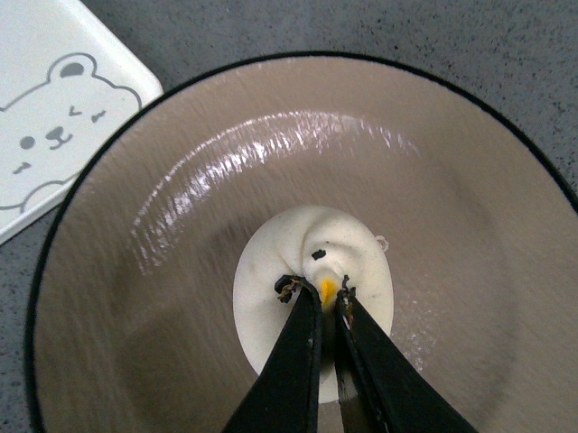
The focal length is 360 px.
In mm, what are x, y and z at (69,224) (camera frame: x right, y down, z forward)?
(-85, 1, 139)

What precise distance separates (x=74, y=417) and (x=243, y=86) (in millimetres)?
144

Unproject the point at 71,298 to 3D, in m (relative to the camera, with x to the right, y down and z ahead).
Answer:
(-0.081, 0.029, 0.134)

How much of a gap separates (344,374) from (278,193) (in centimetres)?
10.7

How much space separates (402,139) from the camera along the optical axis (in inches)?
6.62

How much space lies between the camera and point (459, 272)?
15.4 centimetres

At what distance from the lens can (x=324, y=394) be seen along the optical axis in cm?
8.7

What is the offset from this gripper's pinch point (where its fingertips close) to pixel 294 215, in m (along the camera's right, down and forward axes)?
(-0.007, -0.023, 0.003)

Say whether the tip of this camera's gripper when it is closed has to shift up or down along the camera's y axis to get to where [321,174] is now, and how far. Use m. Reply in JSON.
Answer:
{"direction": "up", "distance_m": 0.044}

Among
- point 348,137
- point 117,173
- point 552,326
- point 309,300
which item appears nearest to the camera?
point 309,300

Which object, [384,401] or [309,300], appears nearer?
[384,401]

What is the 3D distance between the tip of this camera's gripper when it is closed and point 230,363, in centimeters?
6.6

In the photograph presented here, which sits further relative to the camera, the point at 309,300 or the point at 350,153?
the point at 350,153

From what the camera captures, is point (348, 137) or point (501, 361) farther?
point (348, 137)

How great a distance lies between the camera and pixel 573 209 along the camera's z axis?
0.444ft

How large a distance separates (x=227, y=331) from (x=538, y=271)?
0.13 meters

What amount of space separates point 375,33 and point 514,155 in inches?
5.50

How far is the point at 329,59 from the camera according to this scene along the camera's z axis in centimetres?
16.2

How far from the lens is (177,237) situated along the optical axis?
0.537 ft

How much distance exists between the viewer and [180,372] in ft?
0.47

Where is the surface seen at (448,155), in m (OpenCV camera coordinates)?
(0.071, -0.030, 0.160)

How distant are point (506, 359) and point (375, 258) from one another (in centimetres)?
7.6

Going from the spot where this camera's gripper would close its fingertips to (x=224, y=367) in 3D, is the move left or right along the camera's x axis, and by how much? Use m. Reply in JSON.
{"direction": "left", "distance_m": 0.035}

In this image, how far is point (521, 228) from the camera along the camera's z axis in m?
0.14

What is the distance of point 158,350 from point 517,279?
0.15 metres

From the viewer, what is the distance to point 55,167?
21.5 cm

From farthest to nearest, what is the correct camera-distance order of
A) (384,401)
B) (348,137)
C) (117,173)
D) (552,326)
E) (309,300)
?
(348,137) → (117,173) → (552,326) → (309,300) → (384,401)
